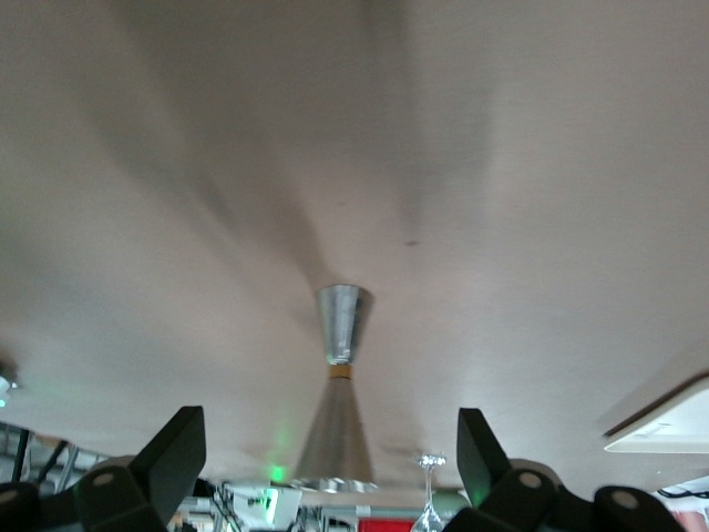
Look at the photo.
How far does the camera sit from the surface at <691, 284>? Roughly is fine. Don't use digits.
Answer:
Ten inches
Check if the surface at <538, 42> is closer to camera than the surface at <506, 503>.
Answer:
No
how far is it the surface at <120, 62> to the surface at <551, 305>
Roughly is fine. Don't use digits.
Answer:
Eleven inches
From where the camera stands, is the surface at <551, 305> or the surface at <574, 18> closer?
Answer:
The surface at <574, 18>
Is the surface at <178, 299> out past 20 inches from the camera?
Answer:
No
Guess how far the surface at <120, 62> is from the lens. Roughly is fine. Don't use digits.
Answer:
Six inches
